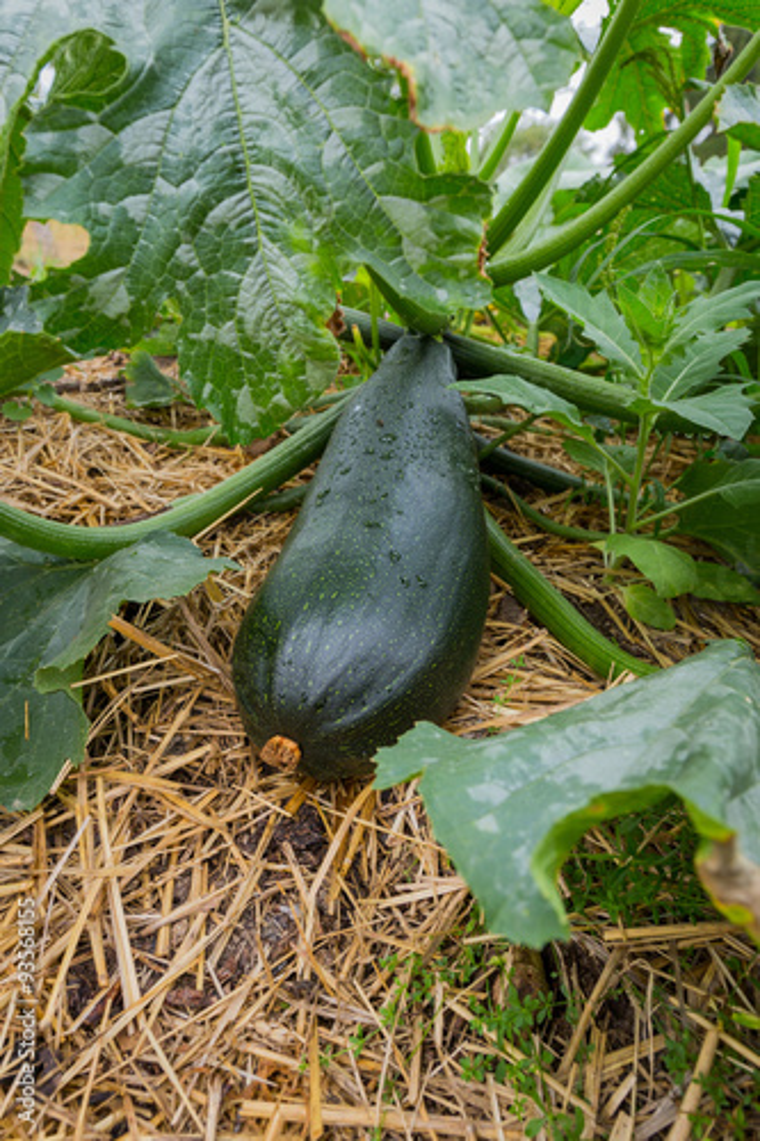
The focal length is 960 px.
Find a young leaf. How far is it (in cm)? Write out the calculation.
Position in the image: (596, 320)
Endpoints: (537, 274), (642, 366)
Apparent size = √((642 - 537)² + (366 - 274)²) = 140 px
True size ≈ 8.8 cm
Depth = focal length · true size / apparent size = 960 · 8.8 / 140 = 60.3 cm
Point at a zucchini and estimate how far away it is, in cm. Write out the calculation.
Position in the image: (370, 578)
Endpoints: (311, 774), (443, 345)
Apparent size = √((443 - 311)² + (774 - 345)²) = 449 px
True size ≈ 25.6 cm
Depth = focal length · true size / apparent size = 960 · 25.6 / 449 = 54.7 cm
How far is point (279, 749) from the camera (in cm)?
51.1
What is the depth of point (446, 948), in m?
0.47
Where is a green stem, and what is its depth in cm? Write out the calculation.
Position in the image: (530, 370)
Endpoints: (343, 316), (694, 430)
Apparent size = √((694 - 343)² + (430 - 316)²) = 369 px
True size ≈ 26.7 cm
Depth = focal length · true size / apparent size = 960 · 26.7 / 369 = 69.5 cm
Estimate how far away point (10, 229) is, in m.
0.49
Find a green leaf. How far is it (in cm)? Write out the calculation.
Position in the image: (528, 398)
Endpoints: (457, 382), (589, 430)
Apparent size = √((589 - 457)² + (430 - 382)²) = 140 px
True size ≈ 7.9 cm
Depth = focal length · true size / apparent size = 960 · 7.9 / 140 = 54.2 cm
